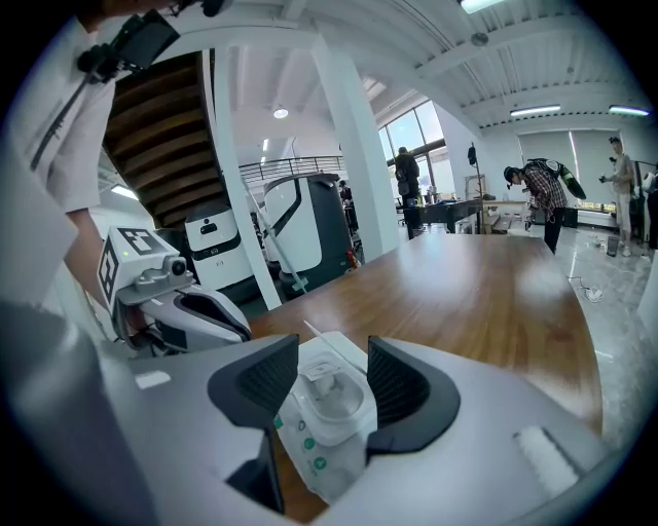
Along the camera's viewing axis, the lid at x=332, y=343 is 18.6 centimeters out.
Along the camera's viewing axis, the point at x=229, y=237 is 140.9 centimeters out.
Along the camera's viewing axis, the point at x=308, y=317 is 33.3 centimeters out.
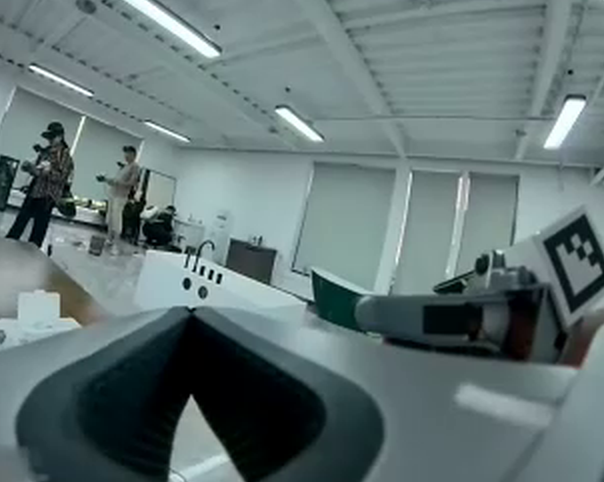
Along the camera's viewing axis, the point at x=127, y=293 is 296.5 centimeters out.
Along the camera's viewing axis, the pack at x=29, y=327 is 41.2 centimeters out.
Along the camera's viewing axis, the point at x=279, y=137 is 476.3 centimeters out.
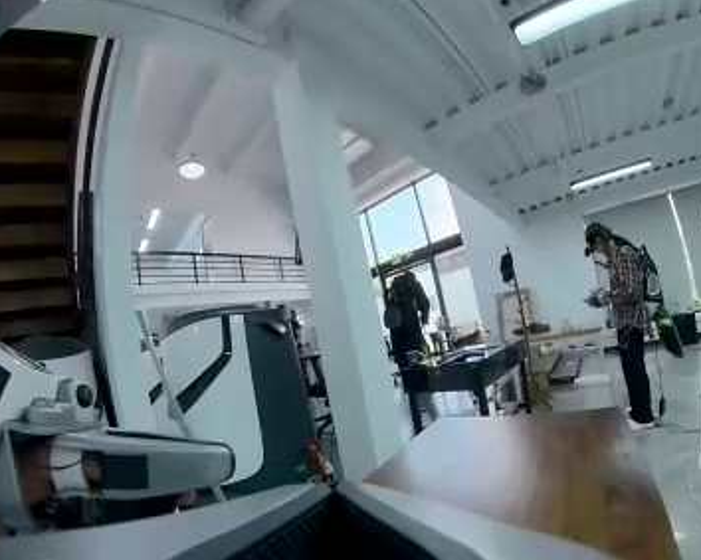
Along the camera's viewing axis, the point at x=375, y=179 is 756.8 centimeters out.
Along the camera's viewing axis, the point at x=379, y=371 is 128.9 centimeters out.
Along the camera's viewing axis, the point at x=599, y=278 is 441.5 centimeters out.
